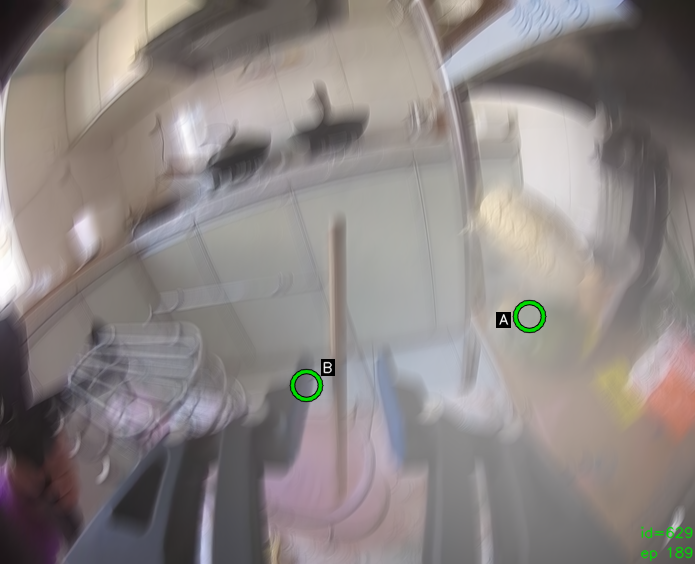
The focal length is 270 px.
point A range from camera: 26.7 cm
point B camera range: 10.2 cm
